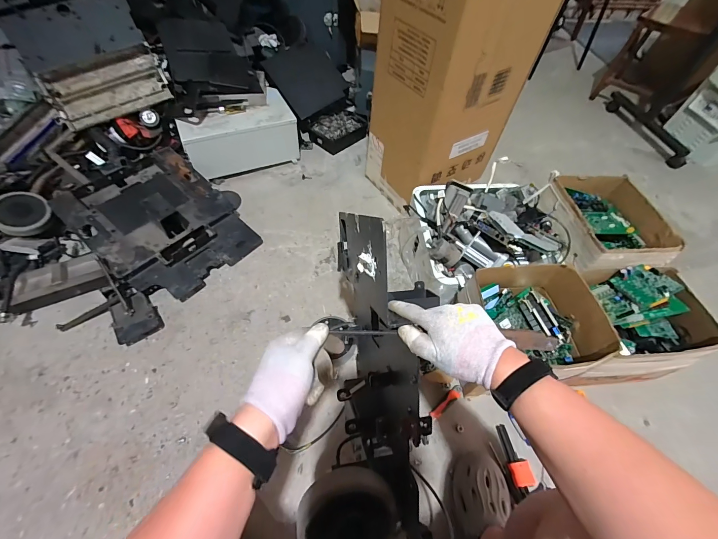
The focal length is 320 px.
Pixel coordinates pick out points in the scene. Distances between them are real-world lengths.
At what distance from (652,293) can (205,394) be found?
117.3 centimetres

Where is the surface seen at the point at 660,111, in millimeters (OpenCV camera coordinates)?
(1559, -817, 1664)

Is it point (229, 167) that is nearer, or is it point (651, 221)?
point (651, 221)

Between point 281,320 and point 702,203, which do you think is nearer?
point 281,320

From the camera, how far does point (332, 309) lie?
1.028 metres

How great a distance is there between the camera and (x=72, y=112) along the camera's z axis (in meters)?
1.169

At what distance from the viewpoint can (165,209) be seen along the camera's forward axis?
3.182 feet

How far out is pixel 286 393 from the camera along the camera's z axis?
0.319 m

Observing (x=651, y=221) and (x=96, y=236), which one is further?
(x=96, y=236)

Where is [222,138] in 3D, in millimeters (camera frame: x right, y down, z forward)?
(-512, -493, 1210)

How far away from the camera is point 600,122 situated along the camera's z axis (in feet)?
5.346

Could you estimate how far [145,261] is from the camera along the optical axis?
999 millimetres

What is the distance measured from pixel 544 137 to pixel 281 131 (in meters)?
1.265

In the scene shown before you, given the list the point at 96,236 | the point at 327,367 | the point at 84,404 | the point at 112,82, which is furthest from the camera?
the point at 112,82

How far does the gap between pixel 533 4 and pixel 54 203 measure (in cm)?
150.0

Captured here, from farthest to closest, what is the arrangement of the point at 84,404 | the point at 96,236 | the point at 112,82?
1. the point at 112,82
2. the point at 96,236
3. the point at 84,404

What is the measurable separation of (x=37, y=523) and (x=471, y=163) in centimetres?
151.9

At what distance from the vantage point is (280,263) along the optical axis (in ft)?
3.682

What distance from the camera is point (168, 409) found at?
84.3 centimetres

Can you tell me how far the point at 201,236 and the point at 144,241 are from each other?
16.6cm

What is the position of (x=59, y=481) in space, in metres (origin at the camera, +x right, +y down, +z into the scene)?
(-0.687, 0.487, 0.738)

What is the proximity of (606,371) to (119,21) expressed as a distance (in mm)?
1951

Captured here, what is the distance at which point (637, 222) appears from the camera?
3.099 feet
